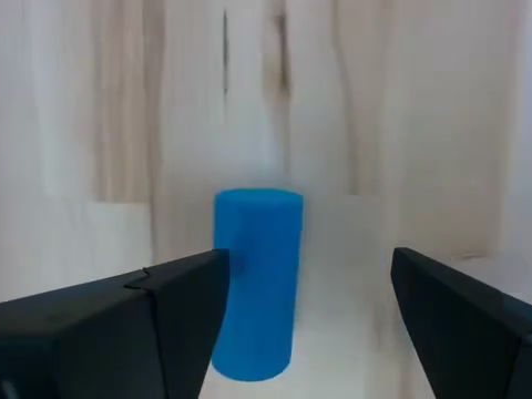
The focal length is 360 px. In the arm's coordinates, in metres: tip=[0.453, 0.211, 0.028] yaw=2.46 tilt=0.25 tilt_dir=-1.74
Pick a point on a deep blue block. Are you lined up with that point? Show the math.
Deep blue block: pixel (257, 212)
Where the gripper would land: (312, 249)
Error right in the image ~ -0.015 m
Error up in the image ~ 0.016 m
Image right, in the arm's axes = (cos(yaw), sin(yaw)) = (cos(2.46), sin(2.46)) = (-0.777, 0.630)
Image up, in the arm's axes = (-sin(yaw), cos(yaw)) = (-0.630, -0.777)
Move = error right * image right + error up * image up = -0.015 * (-0.777, 0.630) + 0.016 * (-0.630, -0.777) = (0.002, -0.022) m
Goal = tip + move = (0.453, 0.211) + (0.002, -0.022) = (0.455, 0.189) m
Distance to move = sqrt(0.002**2 + (-0.022)**2) = 0.022 m
Lined up (within 0.02 m)? 0.022 >= 0.02, so no
